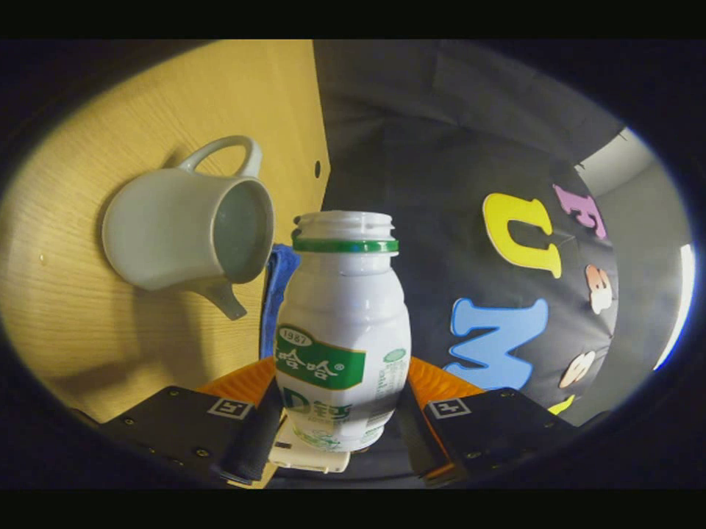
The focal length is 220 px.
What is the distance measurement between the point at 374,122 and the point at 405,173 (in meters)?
0.228

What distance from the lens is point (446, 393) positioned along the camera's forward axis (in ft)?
0.276

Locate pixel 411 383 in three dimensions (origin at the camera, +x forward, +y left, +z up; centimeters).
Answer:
(9.7, -3.3, -6.9)

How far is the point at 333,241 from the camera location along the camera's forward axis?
80mm

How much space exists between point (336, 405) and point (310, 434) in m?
0.046

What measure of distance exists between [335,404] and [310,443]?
0.063m

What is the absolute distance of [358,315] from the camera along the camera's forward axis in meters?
0.078

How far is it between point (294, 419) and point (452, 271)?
53.7 centimetres

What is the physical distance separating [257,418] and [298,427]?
50 millimetres

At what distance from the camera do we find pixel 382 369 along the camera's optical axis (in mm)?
83

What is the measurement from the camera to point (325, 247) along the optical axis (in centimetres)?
8.0

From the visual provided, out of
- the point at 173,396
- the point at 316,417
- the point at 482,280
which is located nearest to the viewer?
the point at 173,396

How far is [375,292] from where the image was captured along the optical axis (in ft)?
0.271

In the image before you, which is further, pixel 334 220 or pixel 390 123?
pixel 390 123

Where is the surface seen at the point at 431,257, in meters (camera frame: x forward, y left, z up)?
(0.549, -0.203, 0.023)

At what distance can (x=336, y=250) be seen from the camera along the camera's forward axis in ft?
0.263

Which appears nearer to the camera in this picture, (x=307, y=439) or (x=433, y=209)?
(x=307, y=439)

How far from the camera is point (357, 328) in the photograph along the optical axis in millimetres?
77

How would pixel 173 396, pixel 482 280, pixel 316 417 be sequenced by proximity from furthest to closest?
1. pixel 482 280
2. pixel 316 417
3. pixel 173 396

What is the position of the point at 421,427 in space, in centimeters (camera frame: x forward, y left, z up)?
(6.2, -3.2, -7.4)

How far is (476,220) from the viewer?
1.802 ft

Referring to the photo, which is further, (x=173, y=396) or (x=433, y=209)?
(x=433, y=209)

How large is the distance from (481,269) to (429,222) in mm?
204
